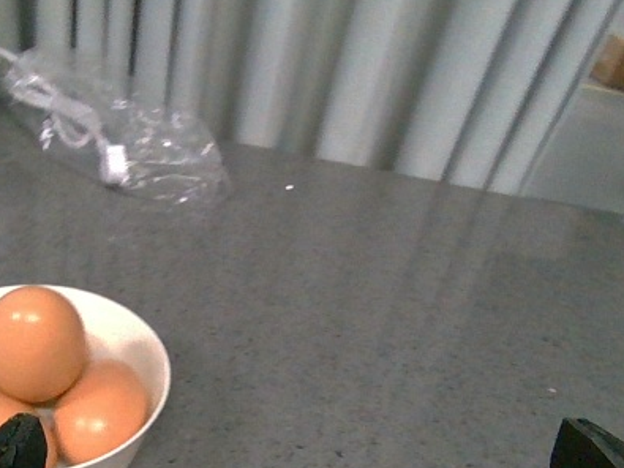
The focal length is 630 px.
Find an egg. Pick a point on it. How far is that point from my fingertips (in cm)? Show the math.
Where the fingertips would meet: pixel (284, 435), depth ≈ 10.0 cm
Egg: pixel (101, 411), depth ≈ 26.8 cm
Forward = object depth − fingertip depth = 26.8 − 10.0 = 16.8 cm
Right of the fingertips ≈ -6.4 cm
Down from the fingertips ≈ 2.8 cm
Straight-line distance = √(forward² + right² + down²) = √(16.8² + (-6.4)² + 2.8²) = 18.2 cm
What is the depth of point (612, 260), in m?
0.594
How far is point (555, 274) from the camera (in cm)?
55.0
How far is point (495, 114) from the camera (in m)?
0.652
